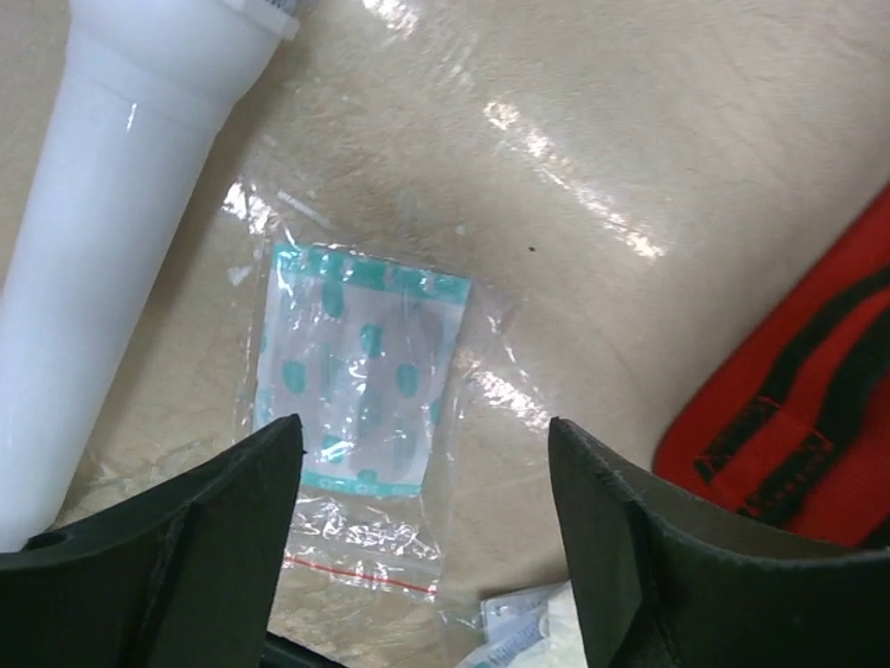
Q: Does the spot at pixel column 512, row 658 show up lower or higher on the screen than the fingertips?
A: Lower.
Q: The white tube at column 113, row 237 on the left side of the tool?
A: Yes.
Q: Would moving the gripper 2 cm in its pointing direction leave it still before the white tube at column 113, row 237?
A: Yes.
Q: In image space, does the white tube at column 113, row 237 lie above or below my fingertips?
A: Above.
